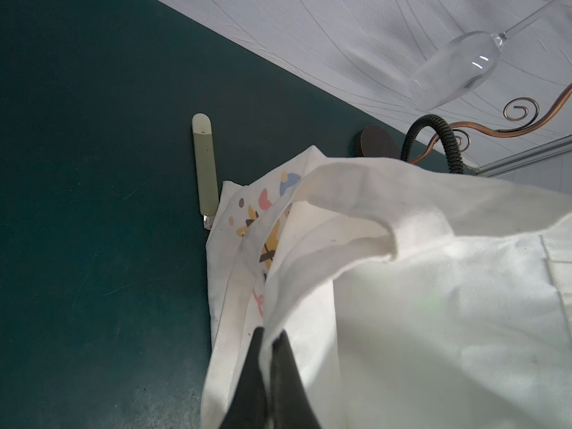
Q: How far does the camera sit from the spot at pixel (345,127)?
A: Looking through the camera, the spot at pixel (345,127) is about 51.8 centimetres away.
Q: The spot at pixel (374,45) or the spot at pixel (196,330), farther from camera?
A: For the spot at pixel (374,45) versus the spot at pixel (196,330), the deeper object is the spot at pixel (374,45).
Q: What's the front-to-back distance from the spot at pixel (70,103) to the spot at pixel (270,14), relative to the camera?
A: The spot at pixel (270,14) sits deeper in the scene than the spot at pixel (70,103), by 11.5 centimetres.
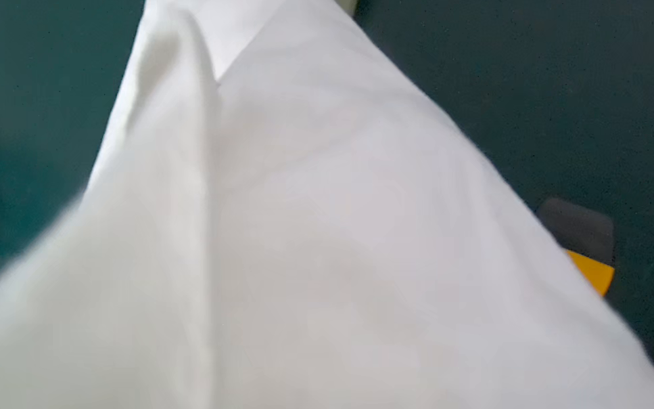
Q: How far does the camera sit from the spot at pixel (63,24)?
A: Looking through the camera, the spot at pixel (63,24) is about 35.7 centimetres away.
Q: The spot at pixel (138,26) or the spot at pixel (592,78), farther from camera?
A: For the spot at pixel (138,26) versus the spot at pixel (592,78), the deeper object is the spot at pixel (138,26).
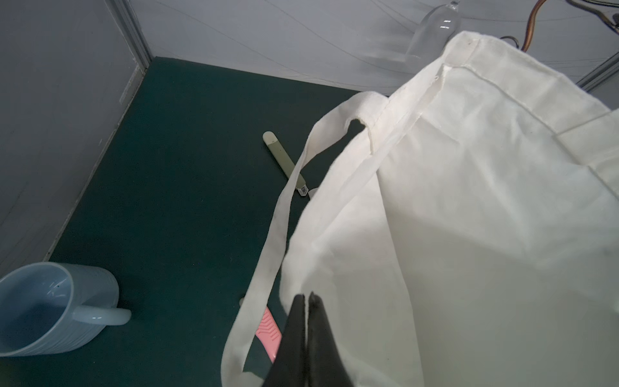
Q: How far does the camera sit from the spot at pixel (465,43)?
A: Looking through the camera, the spot at pixel (465,43) is about 14.4 centimetres away.
Q: The spot at pixel (558,229) or the spot at pixel (149,343), farther from camera?
A: For the spot at pixel (558,229) versus the spot at pixel (149,343), the deeper object is the spot at pixel (149,343).
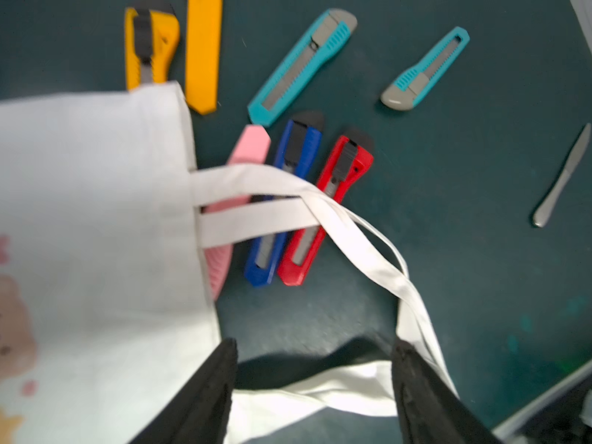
Q: How far does the camera sit from the spot at pixel (482,130)?
A: Looking through the camera, the spot at pixel (482,130) is about 27.6 centimetres away.
Q: The spot at pixel (421,27) or the spot at pixel (281,152), farther from camera?
A: For the spot at pixel (421,27) versus the spot at pixel (281,152), the deeper object is the spot at pixel (421,27).
